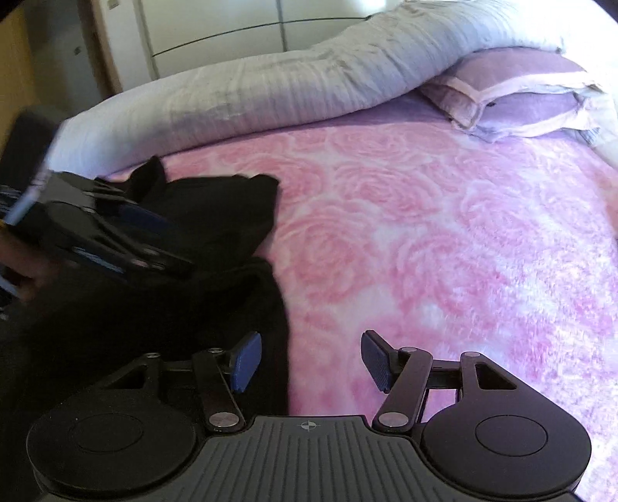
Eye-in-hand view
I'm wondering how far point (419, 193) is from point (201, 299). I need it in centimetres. 28.8 cm
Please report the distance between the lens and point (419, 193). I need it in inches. 13.5 in
